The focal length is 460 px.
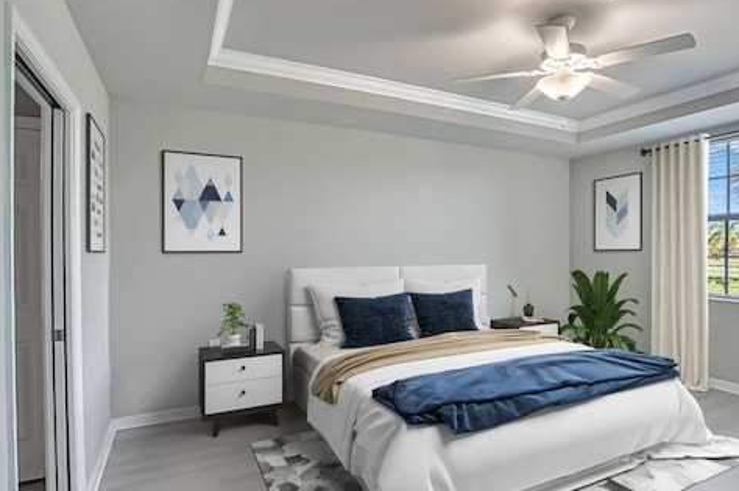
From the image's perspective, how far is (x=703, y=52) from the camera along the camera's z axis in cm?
310

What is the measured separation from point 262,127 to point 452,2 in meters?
2.10

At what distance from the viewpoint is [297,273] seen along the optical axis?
403 centimetres

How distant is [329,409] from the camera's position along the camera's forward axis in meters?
2.77

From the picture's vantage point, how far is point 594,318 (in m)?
4.35

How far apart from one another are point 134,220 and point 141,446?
1661mm

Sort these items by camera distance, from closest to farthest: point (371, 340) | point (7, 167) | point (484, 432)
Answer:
point (7, 167), point (484, 432), point (371, 340)

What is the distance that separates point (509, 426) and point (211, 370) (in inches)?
86.1

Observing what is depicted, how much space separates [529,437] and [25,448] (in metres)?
2.76

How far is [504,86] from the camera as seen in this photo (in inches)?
153

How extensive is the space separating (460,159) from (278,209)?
6.78 feet

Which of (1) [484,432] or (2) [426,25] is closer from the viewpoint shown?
(1) [484,432]

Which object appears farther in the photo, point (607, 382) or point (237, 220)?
point (237, 220)

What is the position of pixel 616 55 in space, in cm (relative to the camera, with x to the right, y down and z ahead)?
(136, -104, 247)

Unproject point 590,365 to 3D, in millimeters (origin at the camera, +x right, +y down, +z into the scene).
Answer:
(1355, 737, 2663)

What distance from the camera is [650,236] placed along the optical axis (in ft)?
15.4

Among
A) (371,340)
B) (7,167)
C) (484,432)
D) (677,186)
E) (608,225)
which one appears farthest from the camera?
(608,225)

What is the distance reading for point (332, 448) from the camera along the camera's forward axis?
8.82ft

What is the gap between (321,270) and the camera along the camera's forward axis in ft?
13.5

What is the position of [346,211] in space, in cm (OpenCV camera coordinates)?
(-20, -32, 447)

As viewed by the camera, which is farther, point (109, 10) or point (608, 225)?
point (608, 225)

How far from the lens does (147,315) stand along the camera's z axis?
3.79 metres

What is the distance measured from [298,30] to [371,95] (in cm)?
94
